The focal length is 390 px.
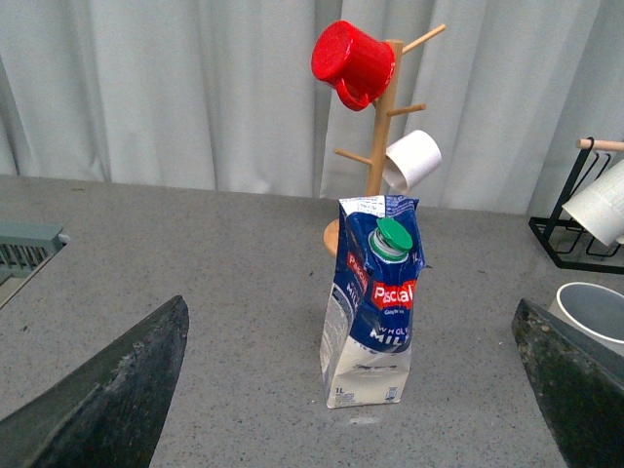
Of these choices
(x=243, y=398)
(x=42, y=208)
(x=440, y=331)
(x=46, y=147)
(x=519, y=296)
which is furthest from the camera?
(x=46, y=147)

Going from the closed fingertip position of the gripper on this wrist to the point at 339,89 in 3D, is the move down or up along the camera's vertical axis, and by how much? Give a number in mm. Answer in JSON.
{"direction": "up", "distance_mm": 184}

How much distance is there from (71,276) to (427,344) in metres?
0.47

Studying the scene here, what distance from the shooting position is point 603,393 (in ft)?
0.24

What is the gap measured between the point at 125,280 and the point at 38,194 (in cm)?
33.2

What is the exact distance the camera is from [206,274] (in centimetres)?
53.9

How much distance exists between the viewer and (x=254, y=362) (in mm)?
422

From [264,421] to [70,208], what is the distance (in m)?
0.53

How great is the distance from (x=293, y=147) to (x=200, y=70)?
0.642 ft

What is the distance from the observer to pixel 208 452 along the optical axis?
1.110 feet

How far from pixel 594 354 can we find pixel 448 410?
0.35 metres

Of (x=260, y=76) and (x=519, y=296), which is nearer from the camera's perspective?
(x=519, y=296)

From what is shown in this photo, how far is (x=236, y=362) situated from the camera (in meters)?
0.42

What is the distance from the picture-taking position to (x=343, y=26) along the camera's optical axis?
41.2 centimetres

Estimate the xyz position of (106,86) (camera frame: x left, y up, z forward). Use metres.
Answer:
(0.344, 0.259, 0.648)

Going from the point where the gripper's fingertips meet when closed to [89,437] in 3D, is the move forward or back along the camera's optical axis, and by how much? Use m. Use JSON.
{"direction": "back", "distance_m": 0.039}

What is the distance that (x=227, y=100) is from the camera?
0.66 meters

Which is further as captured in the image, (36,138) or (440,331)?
(36,138)

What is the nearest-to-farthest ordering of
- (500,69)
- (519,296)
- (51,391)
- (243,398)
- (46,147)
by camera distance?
1. (51,391)
2. (243,398)
3. (519,296)
4. (500,69)
5. (46,147)

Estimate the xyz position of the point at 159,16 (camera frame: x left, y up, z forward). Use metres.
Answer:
(0.230, 0.339, 0.583)

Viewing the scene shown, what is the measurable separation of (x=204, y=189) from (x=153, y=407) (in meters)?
0.70

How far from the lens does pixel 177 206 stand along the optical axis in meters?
0.69

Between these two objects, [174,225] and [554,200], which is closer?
[174,225]

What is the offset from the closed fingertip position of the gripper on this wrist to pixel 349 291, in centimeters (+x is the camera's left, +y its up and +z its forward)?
(-2.3, -2.6, 24.2)

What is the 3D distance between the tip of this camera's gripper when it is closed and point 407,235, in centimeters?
20.2

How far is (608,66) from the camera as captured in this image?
60.1 centimetres

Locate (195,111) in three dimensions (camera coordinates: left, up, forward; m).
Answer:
(0.198, 0.220, 0.662)
